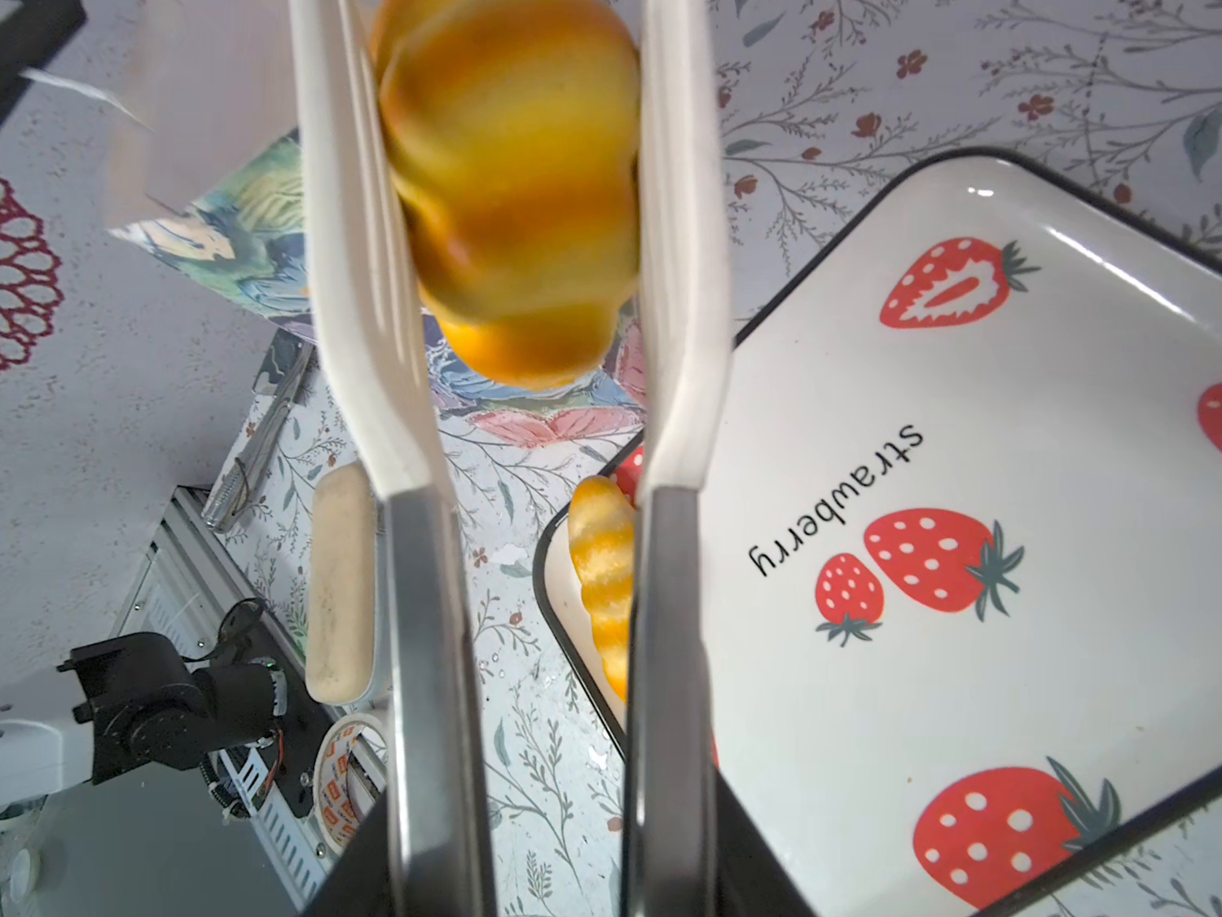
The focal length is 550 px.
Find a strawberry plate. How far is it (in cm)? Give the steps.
Position in the image: (1023, 501)
Edge pixels: (1022, 161), (1022, 905)
Span in the image = 905 - 161 = 744 px
Physical span ≈ 32.0 cm
Depth = focal length * physical span / span in the image = 550 * 32.0 / 744 = 23.7 cm
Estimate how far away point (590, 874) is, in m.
0.33
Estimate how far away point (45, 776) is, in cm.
34.4
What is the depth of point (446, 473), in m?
0.07
